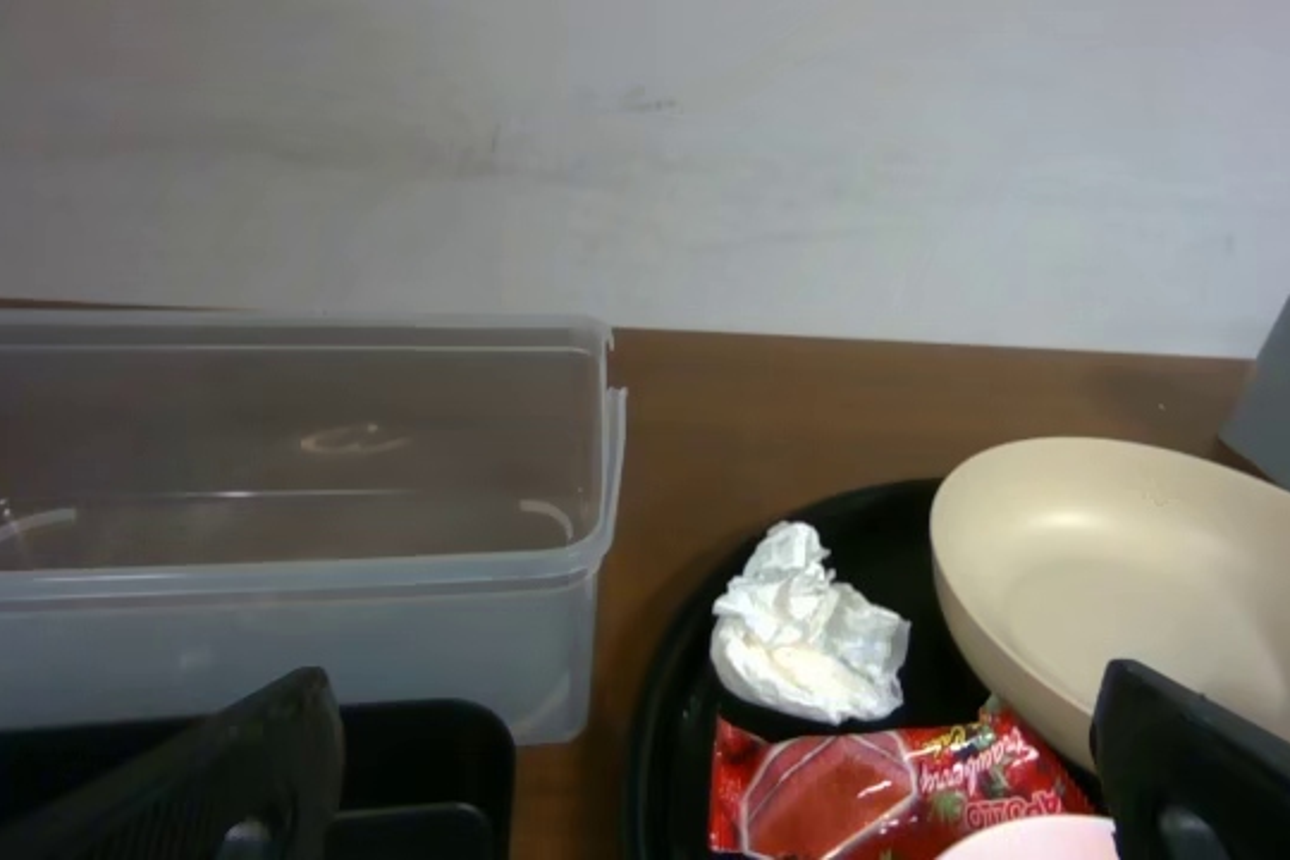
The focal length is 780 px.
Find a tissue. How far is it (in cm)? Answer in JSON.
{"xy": [808, 646], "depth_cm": 29.6}
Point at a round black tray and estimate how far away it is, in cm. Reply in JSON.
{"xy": [868, 521], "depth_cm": 40.9}
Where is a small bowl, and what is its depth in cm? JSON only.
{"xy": [1121, 550], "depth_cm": 39.4}
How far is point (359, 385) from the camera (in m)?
0.375
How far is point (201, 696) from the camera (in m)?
0.237
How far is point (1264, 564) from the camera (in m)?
0.366
